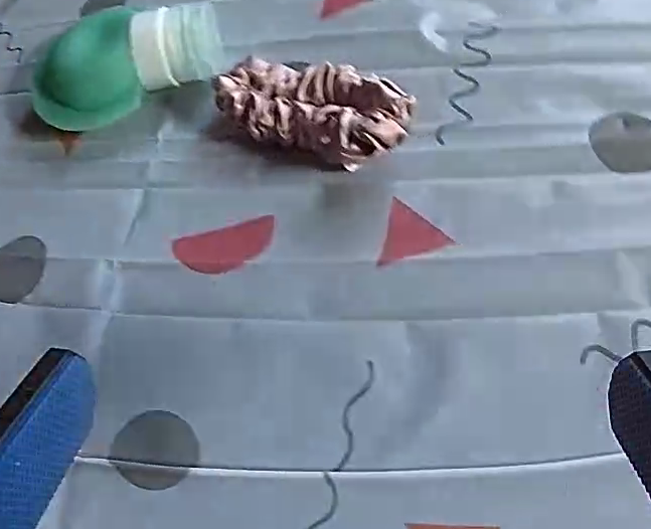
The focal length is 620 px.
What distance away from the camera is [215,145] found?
24.5 centimetres

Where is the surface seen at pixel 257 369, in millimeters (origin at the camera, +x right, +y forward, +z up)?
(-22, 194, -34)

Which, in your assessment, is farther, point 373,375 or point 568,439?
point 373,375

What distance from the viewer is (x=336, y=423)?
0.181 metres

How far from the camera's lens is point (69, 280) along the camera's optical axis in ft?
0.731

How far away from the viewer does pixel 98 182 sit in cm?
24.5

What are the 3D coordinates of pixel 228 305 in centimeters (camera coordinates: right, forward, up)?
(-3.2, 20.8, -1.4)

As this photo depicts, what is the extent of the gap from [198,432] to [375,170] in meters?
0.111

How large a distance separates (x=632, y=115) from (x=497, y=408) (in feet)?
0.415

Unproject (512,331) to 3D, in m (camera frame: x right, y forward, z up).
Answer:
(0.057, 0.185, -0.022)

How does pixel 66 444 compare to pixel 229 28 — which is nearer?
pixel 66 444

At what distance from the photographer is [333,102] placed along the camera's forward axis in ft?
0.762

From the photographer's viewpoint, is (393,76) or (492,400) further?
(393,76)

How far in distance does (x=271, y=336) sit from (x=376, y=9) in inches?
6.39

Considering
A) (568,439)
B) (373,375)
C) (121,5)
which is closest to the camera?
(568,439)

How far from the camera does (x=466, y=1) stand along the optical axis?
261 mm

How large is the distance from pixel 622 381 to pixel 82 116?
0.755 ft

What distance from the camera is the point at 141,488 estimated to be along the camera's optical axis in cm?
17.9

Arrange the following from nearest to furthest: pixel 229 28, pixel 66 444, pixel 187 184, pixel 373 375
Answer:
pixel 66 444 < pixel 373 375 < pixel 187 184 < pixel 229 28

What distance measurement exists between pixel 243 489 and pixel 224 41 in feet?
0.660

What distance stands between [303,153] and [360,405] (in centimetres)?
10.1

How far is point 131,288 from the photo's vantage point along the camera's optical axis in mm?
217

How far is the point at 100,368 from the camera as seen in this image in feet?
0.665
